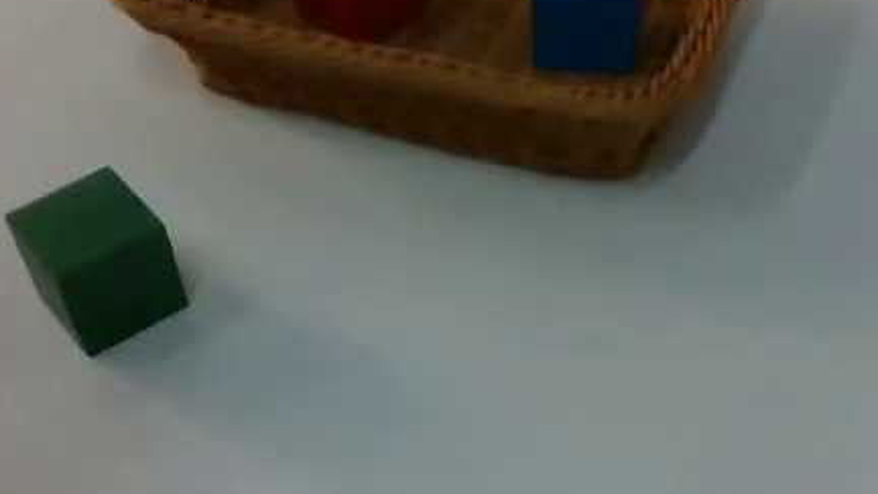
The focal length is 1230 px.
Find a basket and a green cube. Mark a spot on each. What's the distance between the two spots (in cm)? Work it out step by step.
Basket: at (433, 92), depth ≈ 54.4 cm
Green cube: at (98, 261), depth ≈ 49.8 cm
Gap in the image plane ≈ 15.4 cm
Depth gap = 54.4 - 49.8 = 4.6 cm
Straight-line distance = √(gap in the image plane² + depth gap²) = √(15.4² + 4.6²) = 16.1 cm
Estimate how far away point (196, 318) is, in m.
0.539
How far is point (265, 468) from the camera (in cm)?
48.4
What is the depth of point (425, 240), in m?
0.563
